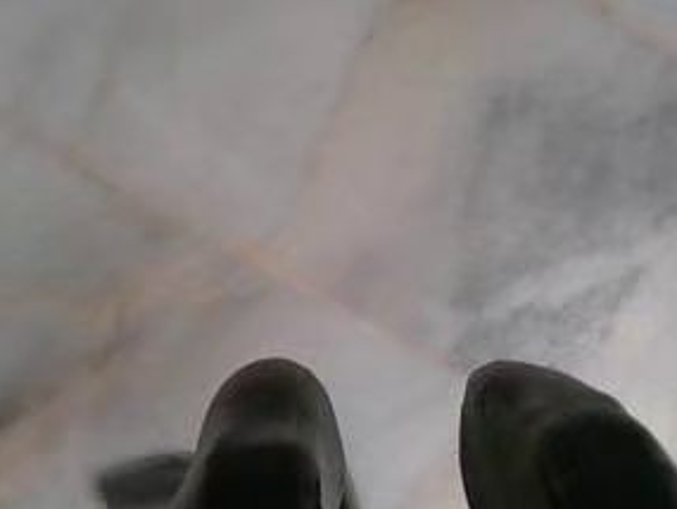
Depth estimate for the point at (271, 170), please. In millimeters, please. 634 millimeters
i need the depth for the point at (248, 262)
In millimeters, please. 626 millimeters
Measure the point at (552, 34) to the point at (369, 438), straight line. In millimeters, please. 291 millimeters
Can you tell how far the point at (141, 255) is from the camera, in millimeters? 626 millimeters
Checking: how far is the point at (288, 172) from my camera right now, in millimeters? 634 millimeters
Find the distance between the point at (369, 438) and the camera. In millimeters, please. 611 millimeters
Work out how far the point at (414, 355) is from the camera's viewpoint. In millimeters, please. 618 millimeters
I want to know how far the point at (552, 34) is from the camera. In millimeters, please. 648 millimeters
